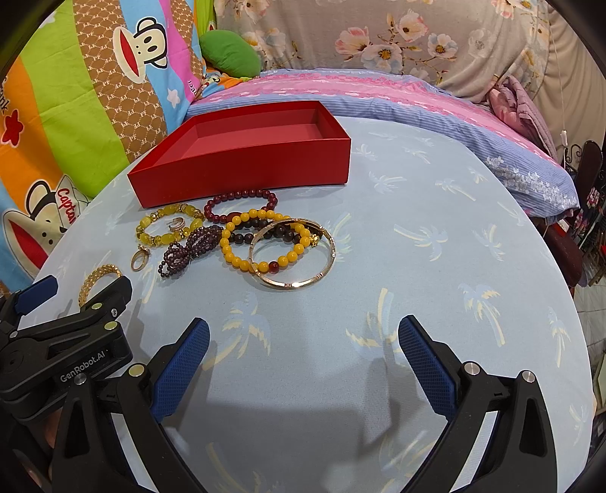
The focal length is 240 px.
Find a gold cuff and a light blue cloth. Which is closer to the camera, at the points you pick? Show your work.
Gold cuff: pixel (316, 226), depth ≈ 17.9 cm
Light blue cloth: pixel (306, 396), depth ≈ 10.8 cm
Depths: 10.8 < 17.9
Closer: light blue cloth
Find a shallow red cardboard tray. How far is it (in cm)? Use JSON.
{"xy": [293, 142], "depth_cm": 19.4}
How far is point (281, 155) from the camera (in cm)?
20.3
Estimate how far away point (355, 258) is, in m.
0.17
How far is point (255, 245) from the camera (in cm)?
18.3
